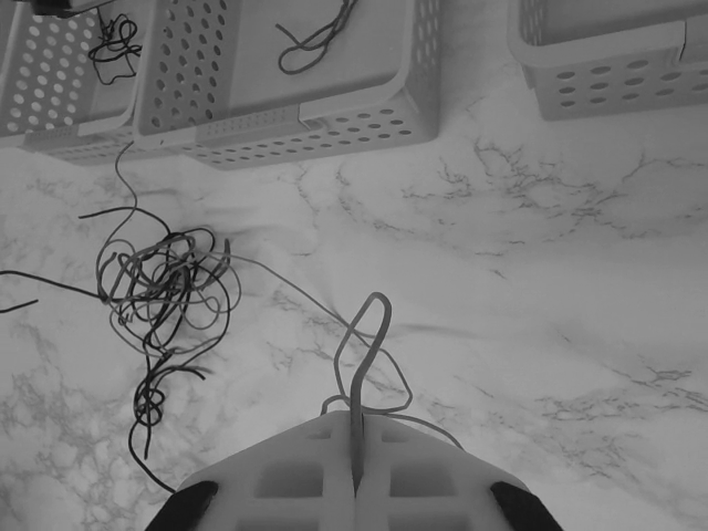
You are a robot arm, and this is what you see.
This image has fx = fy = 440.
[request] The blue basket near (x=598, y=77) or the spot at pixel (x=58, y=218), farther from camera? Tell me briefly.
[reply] I'd go with the spot at pixel (x=58, y=218).
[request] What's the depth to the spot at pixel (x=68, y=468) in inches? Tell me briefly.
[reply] Looks like 16 inches.
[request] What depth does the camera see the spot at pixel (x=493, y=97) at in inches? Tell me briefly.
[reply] I'd estimate 11 inches.
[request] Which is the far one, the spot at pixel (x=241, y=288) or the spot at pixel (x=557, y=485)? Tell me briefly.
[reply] Looks like the spot at pixel (x=241, y=288).
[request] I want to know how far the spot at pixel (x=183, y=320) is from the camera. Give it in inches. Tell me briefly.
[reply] The camera is 15 inches from the spot at pixel (x=183, y=320).
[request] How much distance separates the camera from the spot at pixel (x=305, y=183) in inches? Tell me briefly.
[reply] 13 inches from the camera.
